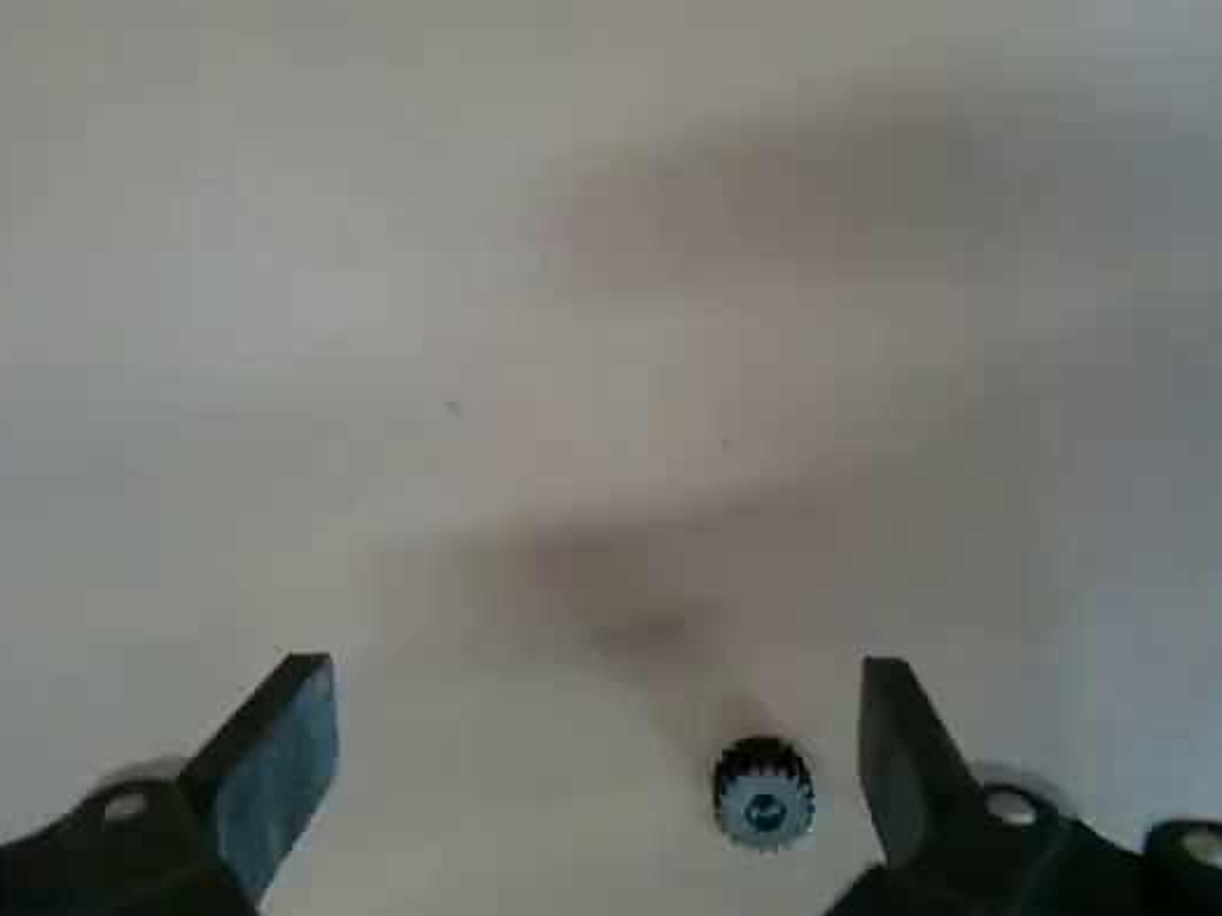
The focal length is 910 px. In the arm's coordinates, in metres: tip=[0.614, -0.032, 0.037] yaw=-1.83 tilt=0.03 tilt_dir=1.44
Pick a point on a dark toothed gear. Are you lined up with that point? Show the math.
Dark toothed gear: at (765, 783)
Going straight down, the gripper lands at: (619, 595)
Gap right in the picture: about 0.031 m
Gap up in the picture: about -0.037 m
Picture right, in the arm's axes = (cos(yaw), sin(yaw)) = (cos(-1.83), sin(-1.83)) = (-0.256, -0.967)
Picture up, in the arm's axes = (-sin(yaw), cos(yaw)) = (0.967, -0.256)
Move = gap right * picture right + gap up * picture up = 0.031 * (-0.256, -0.967) + (-0.037) * (0.967, -0.256) = (-0.044, -0.021) m
New position = tip + move = (0.614, -0.032) + (-0.044, -0.021) = (0.570, -0.053) m
Distance to move = sqrt((-0.044)^2 + (-0.021)^2) = 0.049 m
Lined up (within 0.02 m)? 0.049 >= 0.02, so no
